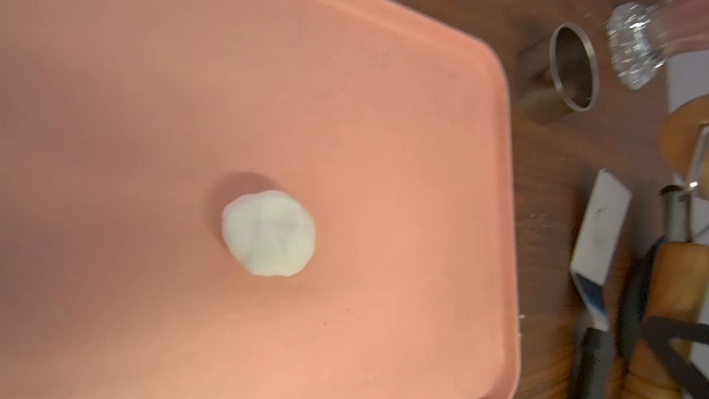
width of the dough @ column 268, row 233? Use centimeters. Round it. It measures about 5 cm.
